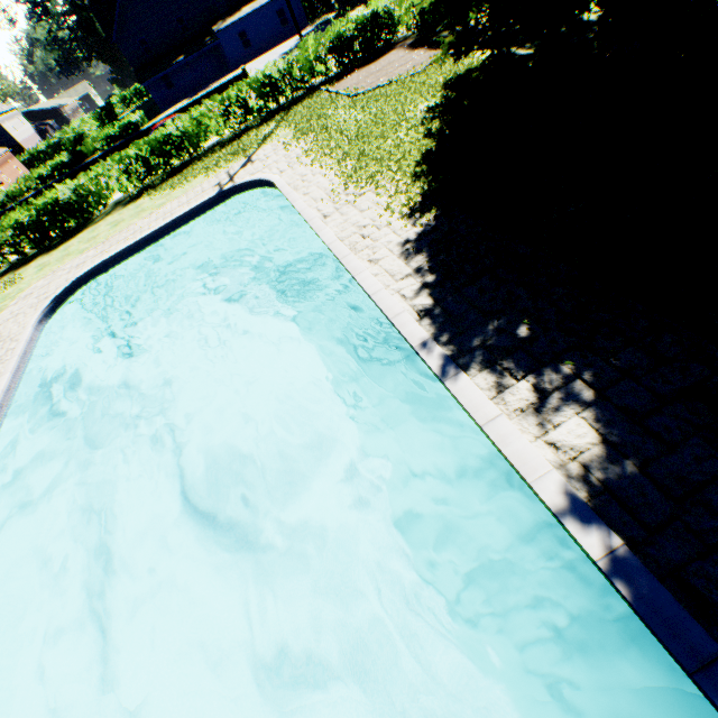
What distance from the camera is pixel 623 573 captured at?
123 inches

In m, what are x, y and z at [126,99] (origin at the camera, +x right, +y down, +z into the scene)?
(-40.37, -45.03, 62.25)

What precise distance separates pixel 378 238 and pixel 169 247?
35.6 ft

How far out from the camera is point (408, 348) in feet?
20.9

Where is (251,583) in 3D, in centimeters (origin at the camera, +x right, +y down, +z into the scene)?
(-196, 412, 657)

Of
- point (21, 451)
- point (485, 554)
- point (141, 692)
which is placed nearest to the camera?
point (485, 554)

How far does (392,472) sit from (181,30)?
57403 millimetres

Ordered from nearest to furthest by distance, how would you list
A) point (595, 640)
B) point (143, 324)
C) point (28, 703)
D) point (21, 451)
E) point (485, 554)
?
point (595, 640), point (485, 554), point (28, 703), point (21, 451), point (143, 324)

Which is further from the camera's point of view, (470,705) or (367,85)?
(367,85)

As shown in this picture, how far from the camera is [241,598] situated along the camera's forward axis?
21.2 ft

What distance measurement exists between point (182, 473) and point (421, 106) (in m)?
13.6

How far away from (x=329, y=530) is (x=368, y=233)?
6.30m

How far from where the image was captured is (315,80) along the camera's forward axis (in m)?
19.5

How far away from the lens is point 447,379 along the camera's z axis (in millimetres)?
4984

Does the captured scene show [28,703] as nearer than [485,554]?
No

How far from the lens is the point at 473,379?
192 inches

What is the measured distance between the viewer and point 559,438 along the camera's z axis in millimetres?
4027

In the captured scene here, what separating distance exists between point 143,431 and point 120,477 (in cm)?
147

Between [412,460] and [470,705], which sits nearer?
[470,705]

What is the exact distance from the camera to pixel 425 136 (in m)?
10.4

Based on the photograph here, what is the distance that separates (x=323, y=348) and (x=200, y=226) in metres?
8.76

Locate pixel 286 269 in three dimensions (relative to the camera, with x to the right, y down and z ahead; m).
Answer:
(-2.91, -3.59, 14.45)

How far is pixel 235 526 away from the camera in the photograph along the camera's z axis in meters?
7.50
